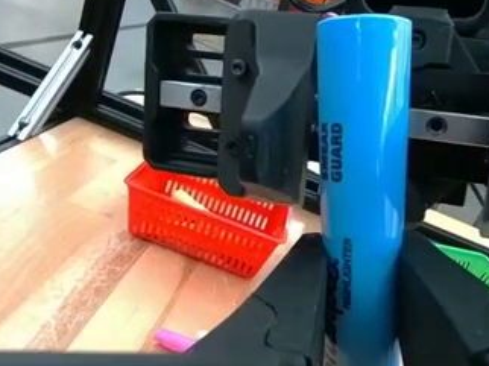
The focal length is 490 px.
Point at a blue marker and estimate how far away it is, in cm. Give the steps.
Position in the image: (360, 41)
Opposite edges: (322, 227), (403, 227)
Apparent size = 403 - 322 = 81 px
Actual size ≈ 1.5 cm
Distance = focal length × actual size / apparent size = 490 × 1.5 / 81 = 9.1 cm
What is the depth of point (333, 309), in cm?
9.1
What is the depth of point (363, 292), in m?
0.089
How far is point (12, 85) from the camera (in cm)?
62.2
